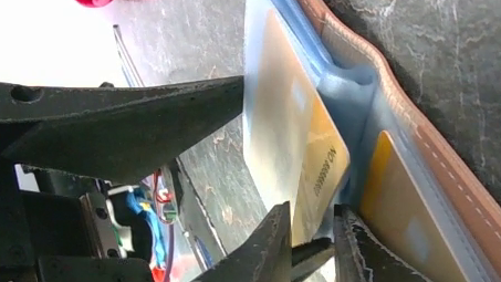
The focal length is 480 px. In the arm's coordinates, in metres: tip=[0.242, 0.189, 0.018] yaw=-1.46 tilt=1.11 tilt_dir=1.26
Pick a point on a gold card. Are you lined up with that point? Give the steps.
Gold card: pixel (294, 152)
Going straight down, the gripper lands at: (312, 213)
Offset right in the picture ≈ -0.012 m
Offset up in the picture ≈ 0.015 m
Picture right, in the arm's axes = (cos(yaw), sin(yaw)) = (cos(-1.46), sin(-1.46)) = (0.111, -0.994)
Picture up, in the arm's axes = (-sin(yaw), cos(yaw)) = (0.994, 0.111)
Move = offset right × picture right + offset up × picture up = -0.012 × (0.111, -0.994) + 0.015 × (0.994, 0.111) = (0.014, 0.014) m
Goal = tip + move = (0.242, 0.189) + (0.014, 0.014) = (0.256, 0.203) m
Distance to move = √(0.014² + 0.014²) = 0.01980 m
Lined up (within 0.02 m)? 0.01980 < 0.02, so yes
